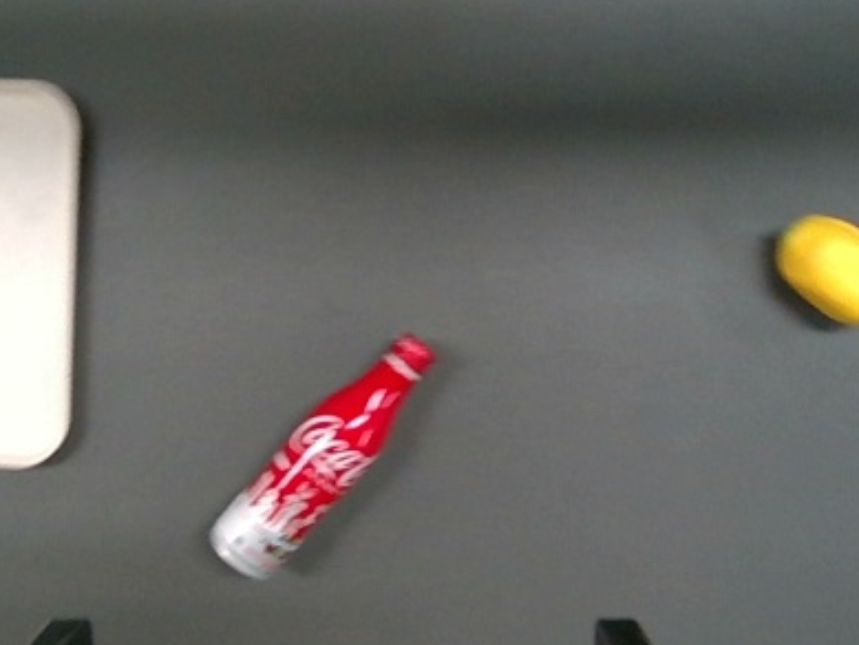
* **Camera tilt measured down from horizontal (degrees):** 90
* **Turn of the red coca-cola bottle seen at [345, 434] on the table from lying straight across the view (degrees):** 48
